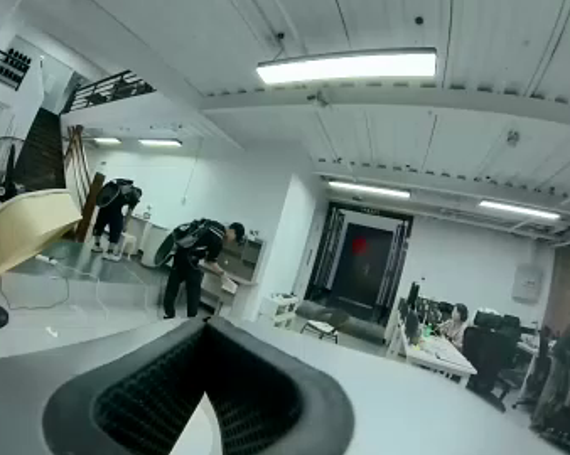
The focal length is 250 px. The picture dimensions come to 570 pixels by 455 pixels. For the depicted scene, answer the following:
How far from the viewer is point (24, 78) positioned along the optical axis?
4.269m

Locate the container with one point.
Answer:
(27, 223)

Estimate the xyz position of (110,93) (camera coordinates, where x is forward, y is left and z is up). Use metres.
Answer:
(4.622, 4.055, 3.256)

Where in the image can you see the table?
[188, 447]

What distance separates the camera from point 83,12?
1.389 meters

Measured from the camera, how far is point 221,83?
2762mm

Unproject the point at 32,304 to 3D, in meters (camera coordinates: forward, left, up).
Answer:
(1.713, 2.409, -0.884)

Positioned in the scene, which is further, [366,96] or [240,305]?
[240,305]

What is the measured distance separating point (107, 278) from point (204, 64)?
2.898 meters

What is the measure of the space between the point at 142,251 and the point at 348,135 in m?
4.217

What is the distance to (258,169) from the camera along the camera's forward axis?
13.832ft

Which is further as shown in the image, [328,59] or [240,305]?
[240,305]

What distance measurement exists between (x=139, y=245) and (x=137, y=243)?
0.052 metres

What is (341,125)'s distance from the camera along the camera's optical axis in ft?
10.670

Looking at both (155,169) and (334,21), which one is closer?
(334,21)

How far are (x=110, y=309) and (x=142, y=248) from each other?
205.6 centimetres

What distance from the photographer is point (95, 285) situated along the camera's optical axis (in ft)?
7.796

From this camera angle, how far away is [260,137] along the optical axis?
4.242 metres

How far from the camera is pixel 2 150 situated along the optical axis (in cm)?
110.8
